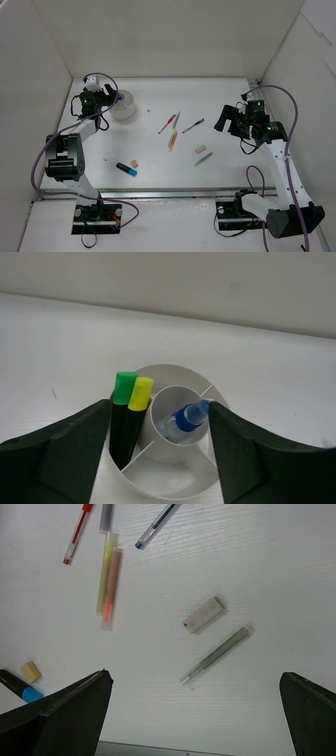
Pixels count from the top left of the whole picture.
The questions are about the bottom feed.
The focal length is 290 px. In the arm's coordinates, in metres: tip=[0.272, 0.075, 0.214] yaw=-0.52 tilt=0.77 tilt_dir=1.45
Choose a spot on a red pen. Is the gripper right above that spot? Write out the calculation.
Red pen: pixel (83, 515)
Where the gripper would land: (258, 628)
Gap right in the picture: about -0.247 m
Gap up in the picture: about 0.154 m
Picture right, in the arm's axes = (cos(yaw), sin(yaw)) = (cos(-0.52), sin(-0.52)) = (0.868, -0.497)
Picture up, in the arm's axes = (-sin(yaw), cos(yaw)) = (0.497, 0.868)
Move = gap right * picture right + gap up * picture up = -0.247 * (0.868, -0.497) + 0.154 * (0.497, 0.868) = (-0.138, 0.256) m
Target = tip + move = (0.272, 0.075) + (-0.138, 0.256) = (0.134, 0.331) m
Length of the move = sqrt((-0.138)^2 + 0.256^2) = 0.291 m
Lined up (within 0.02 m)? 0.291 >= 0.02, so no
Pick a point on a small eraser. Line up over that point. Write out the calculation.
Small eraser: pixel (30, 671)
Where the gripper would land: (258, 628)
Gap right in the picture: about -0.376 m
Gap up in the picture: about -0.086 m
Picture right, in the arm's axes = (cos(yaw), sin(yaw)) = (cos(-0.52), sin(-0.52)) = (0.868, -0.497)
Picture up, in the arm's axes = (-sin(yaw), cos(yaw)) = (0.497, 0.868)
Move = gap right * picture right + gap up * picture up = -0.376 * (0.868, -0.497) + (-0.086) * (0.497, 0.868) = (-0.369, 0.112) m
Target = tip + move = (0.272, 0.075) + (-0.369, 0.112) = (-0.097, 0.187) m
Length of the move = sqrt((-0.369)^2 + 0.112^2) = 0.386 m
Lined up already (within 0.02 m)? 0.386 >= 0.02, so no
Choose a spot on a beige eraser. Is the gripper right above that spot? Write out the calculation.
Beige eraser: pixel (203, 614)
Where the gripper would land: (258, 628)
Gap right in the picture: about -0.066 m
Gap up in the picture: about 0.015 m
Picture right, in the arm's axes = (cos(yaw), sin(yaw)) = (cos(-0.52), sin(-0.52)) = (0.868, -0.497)
Picture up, in the arm's axes = (-sin(yaw), cos(yaw)) = (0.497, 0.868)
Move = gap right * picture right + gap up * picture up = -0.066 * (0.868, -0.497) + 0.015 * (0.497, 0.868) = (-0.050, 0.046) m
Target = tip + move = (0.272, 0.075) + (-0.050, 0.046) = (0.222, 0.121) m
Length of the move = sqrt((-0.050)^2 + 0.046^2) = 0.068 m
Lined up (within 0.02 m)? 0.068 >= 0.02, so no
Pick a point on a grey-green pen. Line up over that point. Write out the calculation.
Grey-green pen: pixel (218, 655)
Where the gripper would land: (258, 628)
Gap right in the picture: about -0.048 m
Gap up in the picture: about -0.035 m
Picture right, in the arm's axes = (cos(yaw), sin(yaw)) = (cos(-0.52), sin(-0.52)) = (0.868, -0.497)
Picture up, in the arm's axes = (-sin(yaw), cos(yaw)) = (0.497, 0.868)
Move = gap right * picture right + gap up * picture up = -0.048 * (0.868, -0.497) + (-0.035) * (0.497, 0.868) = (-0.059, -0.007) m
Target = tip + move = (0.272, 0.075) + (-0.059, -0.007) = (0.213, 0.068) m
Length of the move = sqrt((-0.059)^2 + (-0.007)^2) = 0.059 m
Lined up already (within 0.02 m)? 0.059 >= 0.02, so no
